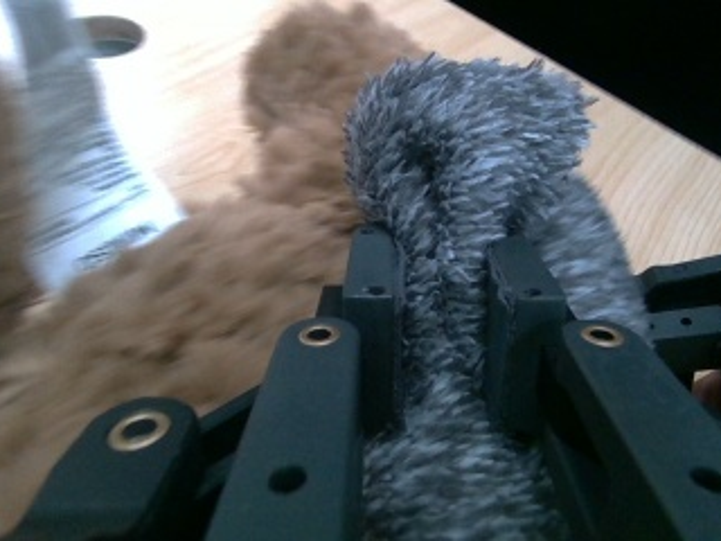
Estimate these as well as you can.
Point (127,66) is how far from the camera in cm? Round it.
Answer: 31
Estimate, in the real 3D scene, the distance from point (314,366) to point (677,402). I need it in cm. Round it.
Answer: 5
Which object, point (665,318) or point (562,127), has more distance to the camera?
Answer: point (665,318)
